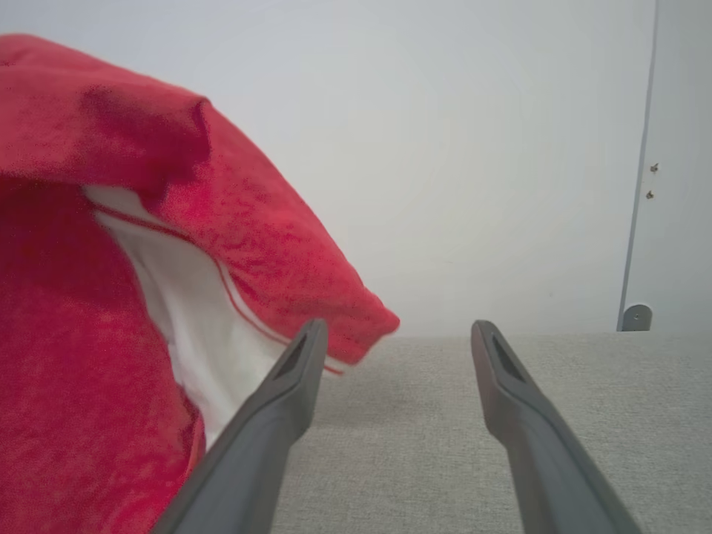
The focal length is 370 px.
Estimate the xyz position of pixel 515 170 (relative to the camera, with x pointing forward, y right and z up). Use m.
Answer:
(0.457, 0.207, 0.126)

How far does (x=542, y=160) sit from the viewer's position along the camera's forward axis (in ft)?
1.46

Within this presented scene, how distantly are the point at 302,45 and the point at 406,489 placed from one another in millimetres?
478

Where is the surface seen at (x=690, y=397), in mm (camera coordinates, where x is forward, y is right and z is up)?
(238, 244, -96)

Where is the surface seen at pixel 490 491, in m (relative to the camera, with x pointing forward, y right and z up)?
(0.208, 0.079, -0.133)

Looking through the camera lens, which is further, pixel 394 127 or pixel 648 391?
pixel 394 127

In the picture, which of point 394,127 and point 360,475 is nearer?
point 360,475

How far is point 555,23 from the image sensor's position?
0.38 metres

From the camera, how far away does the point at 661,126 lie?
1.311ft

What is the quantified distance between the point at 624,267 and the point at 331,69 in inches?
18.66

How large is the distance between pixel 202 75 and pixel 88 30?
0.16m

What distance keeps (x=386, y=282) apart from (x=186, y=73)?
1.292 ft

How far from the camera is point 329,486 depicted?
0.23 meters

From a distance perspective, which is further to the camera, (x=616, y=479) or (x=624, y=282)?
(x=624, y=282)

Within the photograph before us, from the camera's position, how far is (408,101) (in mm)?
453

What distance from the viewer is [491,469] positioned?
0.725 feet

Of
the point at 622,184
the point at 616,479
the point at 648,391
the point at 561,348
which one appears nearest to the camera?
the point at 616,479

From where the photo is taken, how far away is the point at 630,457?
0.679 ft

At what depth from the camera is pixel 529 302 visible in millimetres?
524

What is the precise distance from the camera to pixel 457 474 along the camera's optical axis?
0.729 ft

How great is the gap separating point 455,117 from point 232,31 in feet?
0.96

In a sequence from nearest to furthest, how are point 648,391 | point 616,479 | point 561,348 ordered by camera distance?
point 616,479 → point 648,391 → point 561,348

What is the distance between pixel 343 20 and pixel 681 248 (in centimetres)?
52.7
